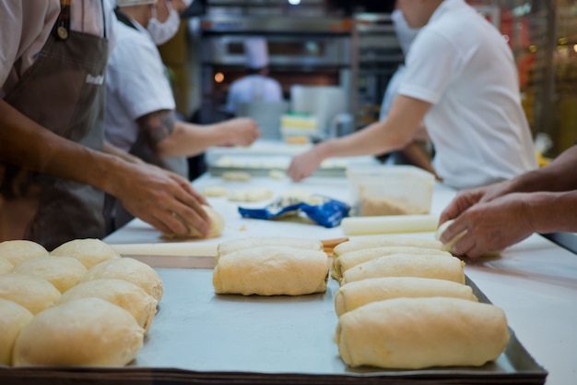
### Tell me how far it is between the spot at pixel [455, 84] and the spot at pixel [142, 119]. I need it in m. No need to be exact.
1.1 m

### Which is at less depth: the spot at pixel [488, 218] or the white t-shirt located at [134, 84]?
the spot at pixel [488, 218]

### Depth of the spot at pixel [21, 296] from the viewer? I need it in m. No need to be exact.
1.6 m

